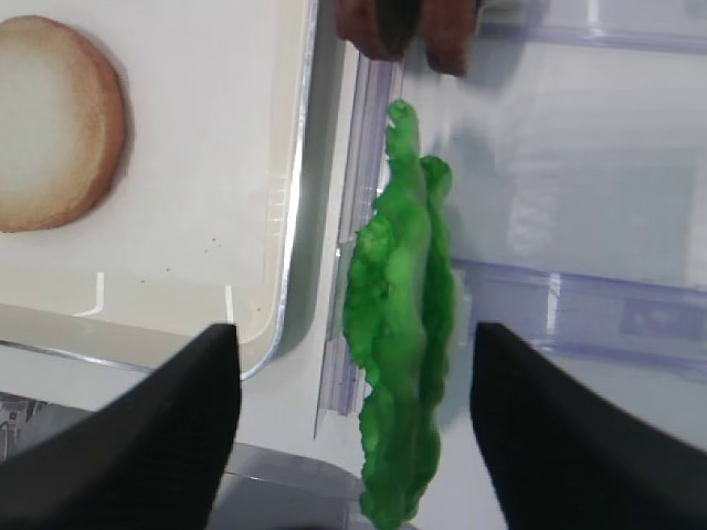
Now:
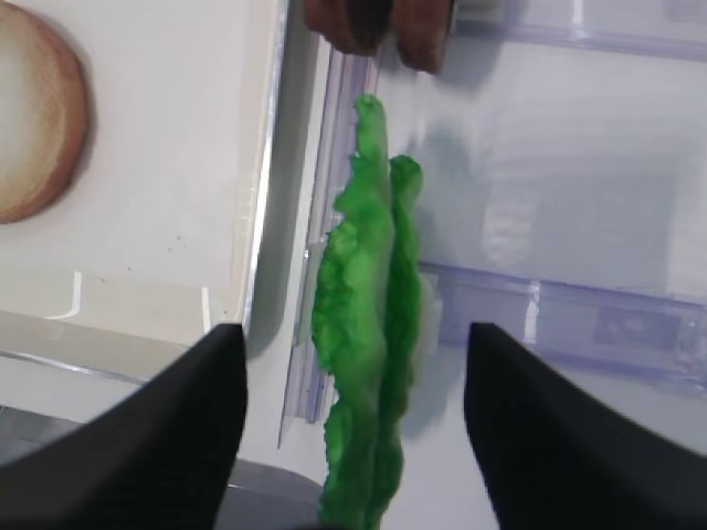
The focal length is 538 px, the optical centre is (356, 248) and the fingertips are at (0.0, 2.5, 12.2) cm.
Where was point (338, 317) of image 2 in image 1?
[377, 311]
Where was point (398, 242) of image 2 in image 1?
[433, 239]
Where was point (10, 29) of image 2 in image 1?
[54, 45]
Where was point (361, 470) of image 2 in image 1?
[405, 453]
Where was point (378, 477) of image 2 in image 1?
[418, 461]
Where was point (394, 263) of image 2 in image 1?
[430, 259]
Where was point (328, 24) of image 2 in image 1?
[359, 33]
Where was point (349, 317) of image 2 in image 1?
[391, 310]
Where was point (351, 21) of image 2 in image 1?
[381, 29]
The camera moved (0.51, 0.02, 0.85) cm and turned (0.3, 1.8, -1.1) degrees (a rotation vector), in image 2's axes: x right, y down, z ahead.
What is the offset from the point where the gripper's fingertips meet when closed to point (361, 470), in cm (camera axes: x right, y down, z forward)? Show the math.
Same point in image 1: (405, 453)
Lens distortion: small
With the camera's turn undone = (405, 453) rotated by (-0.3, -1.8, 1.1) degrees = (384, 457)
Shift in x = 384 - 361 = 23 px
Pixels from centre = 384 - 356 = 28 px
Depth = (focal length * move right - pixels from centre * move ahead) / shift = (538 * 0.51 - 28 * 0.85) / 23 = (274.38 - 23.8) / 23 = 250.58 / 23 = 10.9 cm
Right of the camera = (x - centre x) * depth / focal length = (361 - 356) * 10.9 / 538 = 0.1 cm
Down from the camera = (y - centre y) * depth / focal length = (470 - 248) * 10.9 / 538 = 4.5 cm
From the fingertips = (right, down, depth) - fingertips = (0.1, 4.5, 10.9) - (0.0, 2.5, 12.2) = (0.1, 2.0, -1.3) cm
Between the fingers? maybe
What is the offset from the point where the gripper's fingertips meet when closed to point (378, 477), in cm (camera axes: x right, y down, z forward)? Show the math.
Same point in image 1: (418, 461)
Lens distortion: small
With the camera's turn undone = (418, 461) rotated by (-0.3, -1.8, 1.1) degrees = (397, 465)
Shift in x = 397 - 378 = 19 px
Pixels from centre = 397 - 356 = 41 px
Depth = (focal length * move right - pixels from centre * move ahead) / shift = (538 * 0.51 - 41 * 0.85) / 19 = (274.38 - 34.85) / 19 = 239.53 / 19 = 12.6 cm
Right of the camera = (x - centre x) * depth / focal length = (378 - 356) * 12.6 / 538 = 0.5 cm
Down from the camera = (y - centre y) * depth / focal length = (477 - 248) * 12.6 / 538 = 5.4 cm
From the fingertips = (right, down, depth) - fingertips = (0.5, 5.4, 12.6) - (0.0, 2.5, 12.2) = (0.5, 2.9, 0.4) cm
Between the fingers? no
